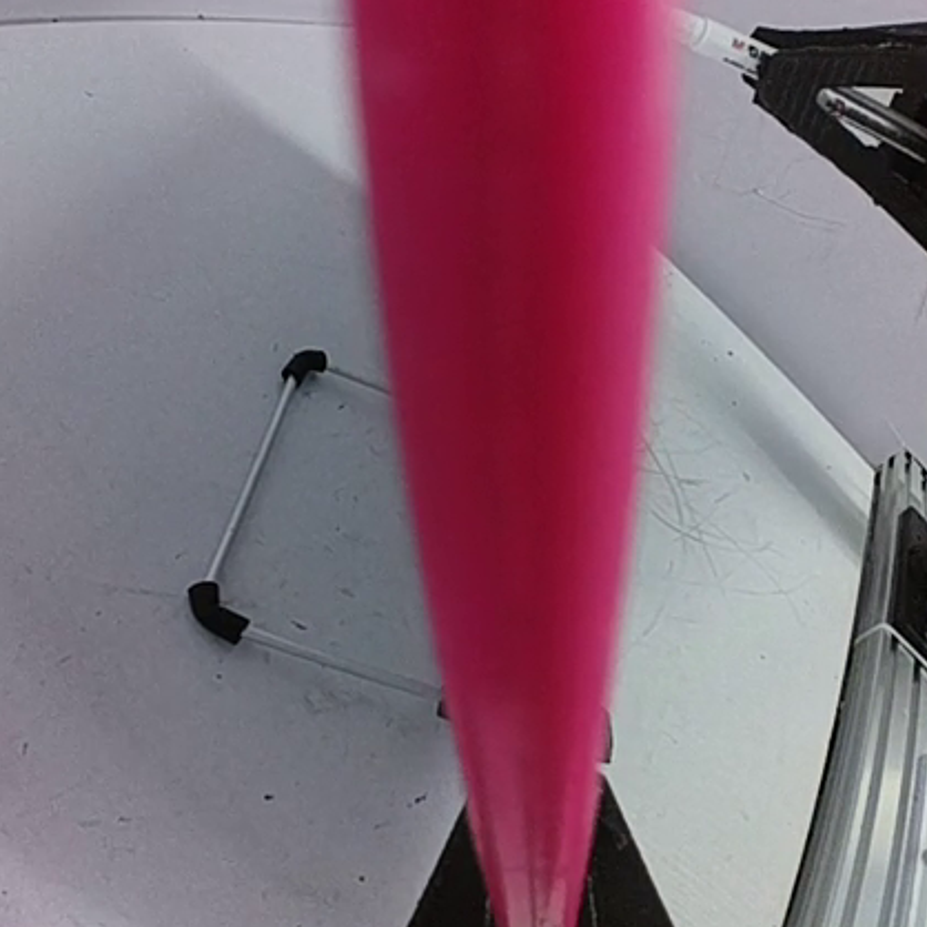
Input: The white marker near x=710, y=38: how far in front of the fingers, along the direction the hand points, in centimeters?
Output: 13.8 cm
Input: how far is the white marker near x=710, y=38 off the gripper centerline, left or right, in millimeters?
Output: 41 mm to the right
